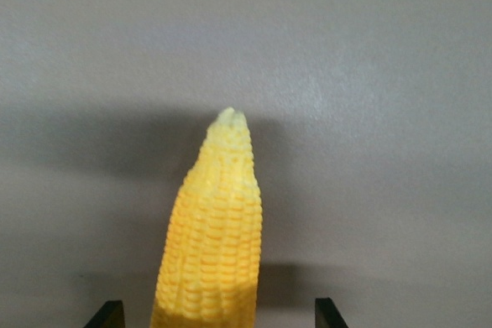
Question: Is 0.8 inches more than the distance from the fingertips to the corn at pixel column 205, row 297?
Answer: no

